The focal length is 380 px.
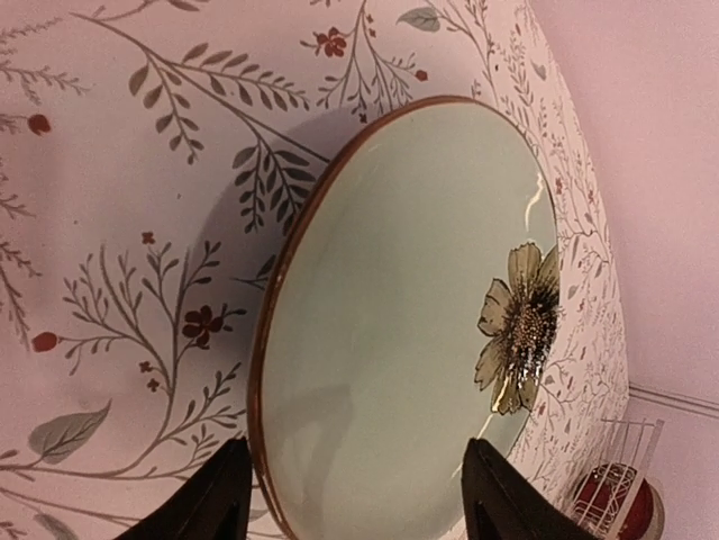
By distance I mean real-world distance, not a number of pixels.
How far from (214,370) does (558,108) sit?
30.3cm

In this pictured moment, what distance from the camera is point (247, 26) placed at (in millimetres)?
110

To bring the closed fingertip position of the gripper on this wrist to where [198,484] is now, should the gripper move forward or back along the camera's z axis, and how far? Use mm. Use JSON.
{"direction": "back", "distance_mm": 26}

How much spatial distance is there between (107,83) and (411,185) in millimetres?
108

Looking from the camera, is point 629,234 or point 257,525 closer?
point 257,525

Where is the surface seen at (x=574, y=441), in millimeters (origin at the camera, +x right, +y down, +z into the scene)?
(301, 242, 429)

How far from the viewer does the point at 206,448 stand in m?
0.119

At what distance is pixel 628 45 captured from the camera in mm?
218

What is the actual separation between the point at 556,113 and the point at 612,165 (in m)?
0.129

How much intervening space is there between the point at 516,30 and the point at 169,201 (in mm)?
247

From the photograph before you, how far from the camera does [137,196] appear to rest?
98 mm

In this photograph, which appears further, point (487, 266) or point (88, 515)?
point (487, 266)

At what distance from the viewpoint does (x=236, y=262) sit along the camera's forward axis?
0.120 metres

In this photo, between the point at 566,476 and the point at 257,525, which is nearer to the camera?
the point at 257,525

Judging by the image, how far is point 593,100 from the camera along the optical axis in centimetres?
28.2

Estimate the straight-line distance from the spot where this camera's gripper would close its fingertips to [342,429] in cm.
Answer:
4.4

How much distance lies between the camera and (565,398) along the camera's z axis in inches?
14.03

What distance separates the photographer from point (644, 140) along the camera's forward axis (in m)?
0.280

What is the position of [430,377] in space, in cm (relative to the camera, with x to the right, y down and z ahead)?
(3.5, 5.2, 16.9)

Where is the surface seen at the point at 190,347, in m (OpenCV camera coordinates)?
(-0.053, 0.026, 0.113)

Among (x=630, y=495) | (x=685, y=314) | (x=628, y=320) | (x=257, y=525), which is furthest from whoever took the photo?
(x=628, y=320)

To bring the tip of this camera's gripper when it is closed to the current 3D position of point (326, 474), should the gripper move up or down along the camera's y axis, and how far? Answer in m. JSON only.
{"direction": "down", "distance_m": 0.027}

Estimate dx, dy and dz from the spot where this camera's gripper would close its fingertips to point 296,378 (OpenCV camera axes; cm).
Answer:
(-1.9, -1.6, 2.4)

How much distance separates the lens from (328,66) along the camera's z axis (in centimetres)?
13.2

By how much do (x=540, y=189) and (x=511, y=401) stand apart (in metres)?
0.125

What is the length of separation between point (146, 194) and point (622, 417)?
1048mm

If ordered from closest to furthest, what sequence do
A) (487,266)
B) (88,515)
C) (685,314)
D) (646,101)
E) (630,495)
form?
(88,515) < (487,266) < (646,101) < (630,495) < (685,314)
